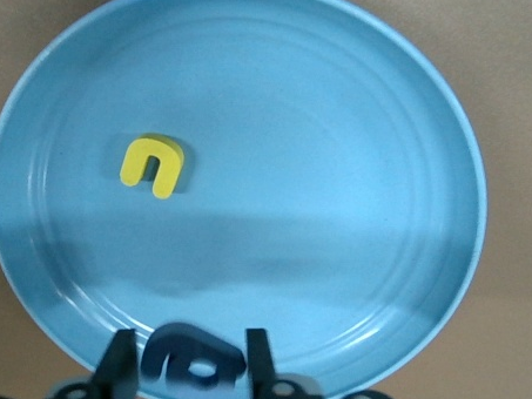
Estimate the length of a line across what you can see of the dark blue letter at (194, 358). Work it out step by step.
Real size: about 2.2 cm
Opposite edges: (189, 385), (201, 328)
Size in the image = sqrt((201 - 189)^2 + (385 - 328)^2) = 58 px
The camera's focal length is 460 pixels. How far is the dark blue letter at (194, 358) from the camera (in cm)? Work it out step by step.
Depth = focal length * real size / size in the image = 460 * 2.2 / 58 = 17.4 cm
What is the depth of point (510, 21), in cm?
16.3
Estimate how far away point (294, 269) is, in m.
0.21
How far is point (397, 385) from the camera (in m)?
0.24
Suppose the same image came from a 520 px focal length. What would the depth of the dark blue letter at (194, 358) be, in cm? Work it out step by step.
Depth = focal length * real size / size in the image = 520 * 2.2 / 58 = 19.7 cm
